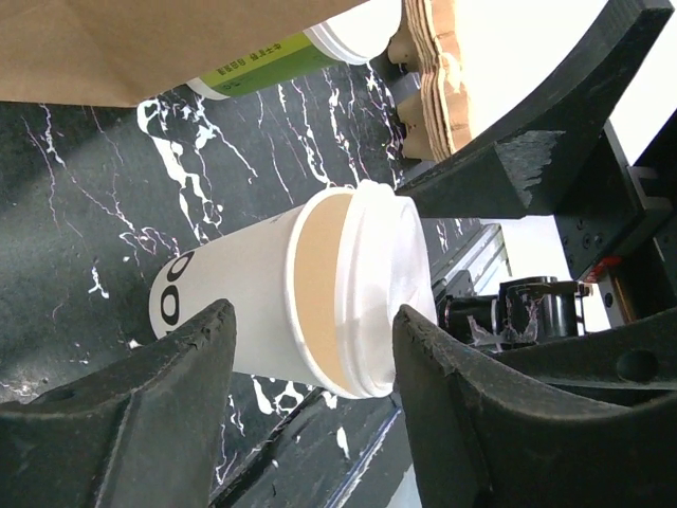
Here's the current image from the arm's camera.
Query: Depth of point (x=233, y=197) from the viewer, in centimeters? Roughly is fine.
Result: 29
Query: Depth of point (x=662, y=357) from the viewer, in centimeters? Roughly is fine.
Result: 11
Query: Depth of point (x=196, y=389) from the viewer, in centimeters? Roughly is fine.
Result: 10
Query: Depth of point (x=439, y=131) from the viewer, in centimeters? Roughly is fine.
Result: 46
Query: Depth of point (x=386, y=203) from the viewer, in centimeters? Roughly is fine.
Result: 18
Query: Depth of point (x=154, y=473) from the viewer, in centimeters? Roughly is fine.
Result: 8
